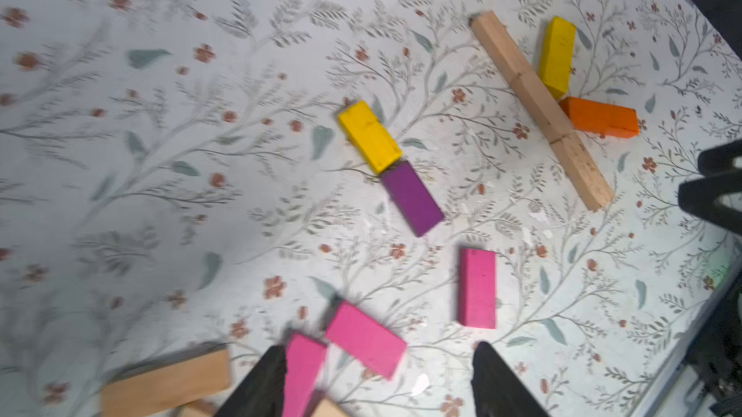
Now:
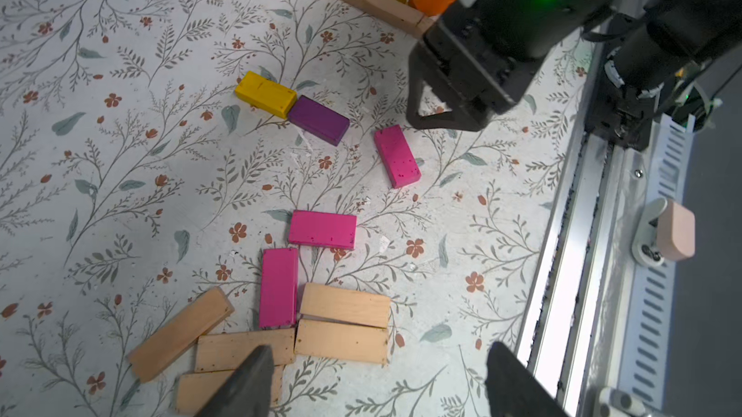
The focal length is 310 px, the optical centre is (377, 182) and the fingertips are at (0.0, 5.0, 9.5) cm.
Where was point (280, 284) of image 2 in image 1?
[295, 384]
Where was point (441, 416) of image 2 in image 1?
out of view
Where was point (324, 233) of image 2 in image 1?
[366, 349]
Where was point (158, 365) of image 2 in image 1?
[127, 415]
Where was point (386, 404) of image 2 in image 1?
out of view
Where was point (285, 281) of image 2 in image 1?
[302, 382]
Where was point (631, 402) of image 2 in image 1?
out of view
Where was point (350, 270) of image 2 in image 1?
[372, 398]
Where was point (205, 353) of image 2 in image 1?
out of view
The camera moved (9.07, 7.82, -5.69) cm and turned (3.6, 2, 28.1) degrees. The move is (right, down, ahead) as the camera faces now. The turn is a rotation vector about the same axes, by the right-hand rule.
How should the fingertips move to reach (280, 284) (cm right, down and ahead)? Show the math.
In image 1: (295, 384)
Lens distortion: small
With the camera's turn undone = (295, 384) rotated by (-3.6, -2, -28.1) degrees = (395, 432)
Shift in y = 432 − 284 = 148 px
Pixels from centre = 432 − 182 = 250 px
Depth = (focal length × move down − pixels from centre × move ahead) / shift = (310 × 7.82 − 250 × (-5.69)) / 148 = (2424.2 − (-1422.5)) / 148 = 3846.7 / 148 = 26.0 cm
Right of the camera ≈ -8.1 cm
Down from the camera ≈ 7.9 cm
From the fingertips = (right, down, depth) − fingertips = (-8.1, 7.9, 26.0) − (0.0, 5.0, 9.5) = (-8.1, 2.9, 16.5) cm
If I closed now, would that point be between the fingertips? no
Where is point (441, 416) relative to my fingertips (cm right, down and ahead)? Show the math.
In image 1: out of view, so can't triangulate
Depth by eye ≈ 25.0 cm
Right of the camera ≈ 5.2 cm
Down from the camera ≈ 17.7 cm
From the fingertips = (right, down, depth) − fingertips = (5.2, 17.7, 25.0) − (0.0, 5.0, 9.5) = (5.2, 12.7, 15.5) cm
If I closed now, would that point be between the fingertips? no
